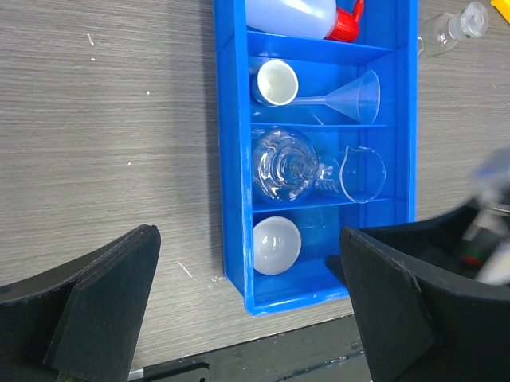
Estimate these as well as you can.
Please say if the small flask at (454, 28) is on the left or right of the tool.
right
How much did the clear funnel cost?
The photo can't tell us what the funnel cost.
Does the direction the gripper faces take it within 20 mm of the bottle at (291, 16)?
no
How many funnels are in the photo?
One funnel.
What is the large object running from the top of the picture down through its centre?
It is a blue box divided into compartments.
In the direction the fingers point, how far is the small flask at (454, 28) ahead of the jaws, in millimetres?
287 mm
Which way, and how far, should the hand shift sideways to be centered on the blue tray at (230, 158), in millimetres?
left 19 mm
